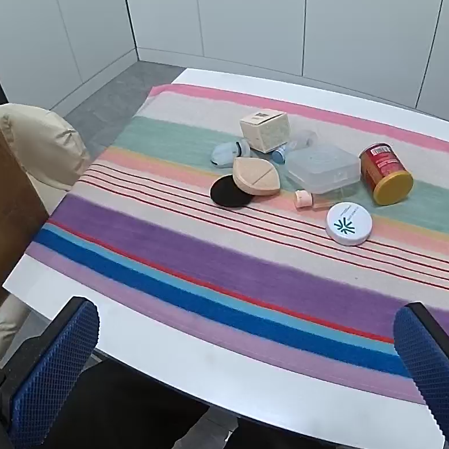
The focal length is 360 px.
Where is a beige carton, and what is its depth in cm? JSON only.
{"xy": [265, 127], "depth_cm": 46.9}
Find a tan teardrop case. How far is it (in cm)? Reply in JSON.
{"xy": [253, 176], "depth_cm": 44.4}
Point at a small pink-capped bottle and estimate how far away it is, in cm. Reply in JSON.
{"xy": [309, 198], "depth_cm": 42.6}
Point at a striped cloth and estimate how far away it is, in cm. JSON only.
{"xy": [242, 263], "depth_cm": 39.5}
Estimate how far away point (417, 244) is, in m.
0.396
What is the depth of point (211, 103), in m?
0.602
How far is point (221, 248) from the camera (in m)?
0.409
